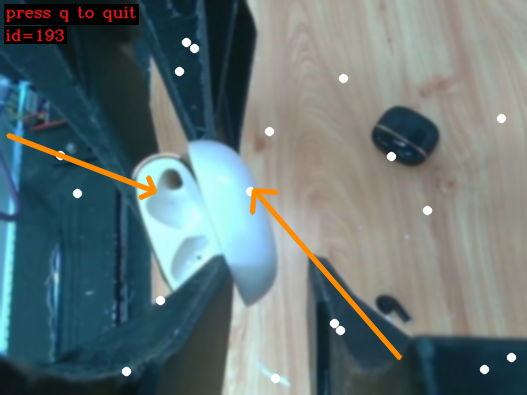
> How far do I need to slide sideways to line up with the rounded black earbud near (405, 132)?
Right by 11 cm
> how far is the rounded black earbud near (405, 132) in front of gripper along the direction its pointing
22 cm
